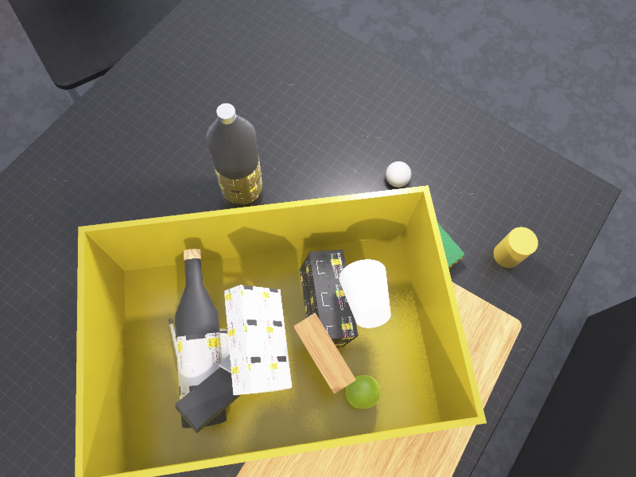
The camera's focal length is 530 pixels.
<question>Tell which is farther away: the cylinder at (515, 247) or the box at (257, 340). Reply in plain English.</question>
<answer>Of the cylinder at (515, 247) and the box at (257, 340), the one farther from the camera is the cylinder.</answer>
<question>Give me the range from the camera to the bottle at (235, 158). In centimetres, please. Reply in plain English.</question>
<answer>From the viewpoint of this photo, the bottle at (235, 158) is 92.5 cm away.</answer>
<question>Which sits closer to the camera, the surface at (478, 83) or the cup at (366, 292), in this frame? Reply in plain English.</question>
<answer>From the camera's viewpoint, the closer of the surface at (478, 83) and the cup at (366, 292) is the cup at (366, 292).</answer>
<question>how far is the surface at (422, 408) from the bottle at (235, 158) in real life
In centimetres, please. Reply in plain English.</question>
<answer>The straight-line distance between the bottle at (235, 158) and the surface at (422, 408) is 58.1 cm.</answer>
<question>What depth would a depth sensor at the camera report for the surface at (244, 249), in centimetres? Reply in plain English.</question>
<answer>From the lens, the surface at (244, 249) is about 106.4 cm away.</answer>
<question>What's the straight distance from the cup at (366, 292) over to the box at (257, 340), in centimetres? Reply in plain English.</question>
<answer>A string stretched from the cup at (366, 292) to the box at (257, 340) would measure 19.9 cm.</answer>
<question>Which is at a greater distance from the camera, the surface at (420, 293) or the surface at (316, 75)? Reply in plain English.</question>
<answer>Comparing the surface at (316, 75) and the surface at (420, 293), the more distant object is the surface at (316, 75).</answer>
<question>By what amount is the surface at (151, 59) deeper than the surface at (422, 408), in centimetres? Reply in plain English.</question>
<answer>Taking the surface at (422, 408) as the reference, the surface at (151, 59) is farther away by 26.8 cm.</answer>
